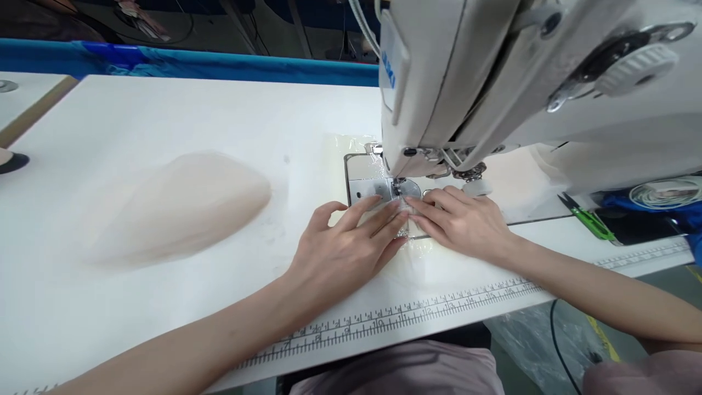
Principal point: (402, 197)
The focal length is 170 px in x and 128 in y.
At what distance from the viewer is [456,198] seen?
0.635ft

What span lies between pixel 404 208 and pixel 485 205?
0.100 meters

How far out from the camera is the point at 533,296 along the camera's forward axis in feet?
0.679

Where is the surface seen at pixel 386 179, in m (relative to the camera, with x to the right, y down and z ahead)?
(-0.023, -0.035, 0.256)

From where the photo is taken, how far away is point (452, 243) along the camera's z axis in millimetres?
194

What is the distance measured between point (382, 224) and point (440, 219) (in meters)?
0.064

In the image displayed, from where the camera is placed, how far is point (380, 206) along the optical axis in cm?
22.9

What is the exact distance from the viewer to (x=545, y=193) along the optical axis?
10.96 inches

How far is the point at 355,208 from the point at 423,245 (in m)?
0.106

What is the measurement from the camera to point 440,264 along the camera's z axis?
21.0 cm

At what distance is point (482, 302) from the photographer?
197mm

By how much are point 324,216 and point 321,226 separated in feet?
0.043

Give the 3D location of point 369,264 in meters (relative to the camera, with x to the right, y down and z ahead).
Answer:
(-0.030, 0.081, 0.161)

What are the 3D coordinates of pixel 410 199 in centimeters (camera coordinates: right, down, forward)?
(1.0, 0.3, 23.6)

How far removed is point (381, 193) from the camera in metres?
0.246

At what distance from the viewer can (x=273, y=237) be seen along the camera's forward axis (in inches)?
7.89
